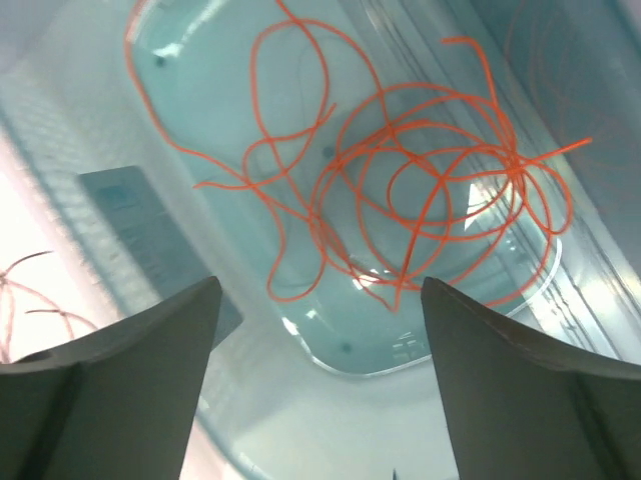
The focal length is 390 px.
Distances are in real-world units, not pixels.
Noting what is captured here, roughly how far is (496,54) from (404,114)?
0.187 ft

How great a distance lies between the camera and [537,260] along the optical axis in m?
0.230

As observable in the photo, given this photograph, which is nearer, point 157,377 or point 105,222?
point 157,377

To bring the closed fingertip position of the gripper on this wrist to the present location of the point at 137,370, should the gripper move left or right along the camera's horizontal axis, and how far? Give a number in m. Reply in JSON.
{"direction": "left", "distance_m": 0.039}

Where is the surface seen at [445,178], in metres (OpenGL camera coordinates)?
(0.075, 0.040, -0.235)

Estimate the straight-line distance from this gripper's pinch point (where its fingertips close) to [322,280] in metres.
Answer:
0.119

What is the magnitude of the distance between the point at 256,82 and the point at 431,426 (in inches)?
10.35

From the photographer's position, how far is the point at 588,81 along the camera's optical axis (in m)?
0.153

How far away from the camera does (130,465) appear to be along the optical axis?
3.28 inches

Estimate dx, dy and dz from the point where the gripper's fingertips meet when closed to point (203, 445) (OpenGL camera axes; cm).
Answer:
(-5.9, -8.6, -5.0)

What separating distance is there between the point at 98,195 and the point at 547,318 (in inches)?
10.79

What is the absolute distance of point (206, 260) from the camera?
0.265 meters

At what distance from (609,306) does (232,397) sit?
26.7 cm

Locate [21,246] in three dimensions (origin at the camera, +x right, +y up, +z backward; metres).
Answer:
(-0.249, -0.001, -0.322)

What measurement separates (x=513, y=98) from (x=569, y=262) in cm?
10.0

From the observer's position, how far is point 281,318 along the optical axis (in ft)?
0.924

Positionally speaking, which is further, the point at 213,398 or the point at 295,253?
the point at 213,398

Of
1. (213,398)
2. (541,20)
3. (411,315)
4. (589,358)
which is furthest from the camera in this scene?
(213,398)

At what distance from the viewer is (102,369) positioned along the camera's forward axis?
71 millimetres

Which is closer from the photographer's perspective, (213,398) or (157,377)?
(157,377)

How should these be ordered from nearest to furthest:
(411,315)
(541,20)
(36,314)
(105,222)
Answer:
(541,20) → (105,222) → (411,315) → (36,314)

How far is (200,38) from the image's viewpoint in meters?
0.257

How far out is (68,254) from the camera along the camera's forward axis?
0.630 ft

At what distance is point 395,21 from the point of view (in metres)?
0.227

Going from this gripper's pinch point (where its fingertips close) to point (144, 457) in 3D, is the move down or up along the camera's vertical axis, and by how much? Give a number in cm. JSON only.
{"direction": "down", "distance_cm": 3.1}

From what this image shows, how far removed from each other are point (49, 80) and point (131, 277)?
182mm

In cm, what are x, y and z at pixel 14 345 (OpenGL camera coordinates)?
(-27.5, -9.0, -34.6)
